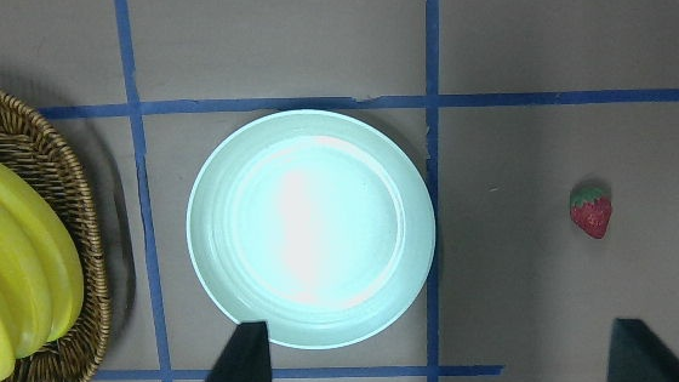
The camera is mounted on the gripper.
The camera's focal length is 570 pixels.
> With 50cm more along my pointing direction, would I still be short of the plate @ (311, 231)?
No.
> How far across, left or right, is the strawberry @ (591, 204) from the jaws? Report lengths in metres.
Right: 0.133m.
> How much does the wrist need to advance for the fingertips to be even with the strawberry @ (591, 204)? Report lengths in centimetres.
Approx. 28.7cm.
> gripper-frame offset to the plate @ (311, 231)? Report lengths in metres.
Left: 0.090m / down: 0.052m / forward: 0.305m.
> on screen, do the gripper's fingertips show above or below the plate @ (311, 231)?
Below.
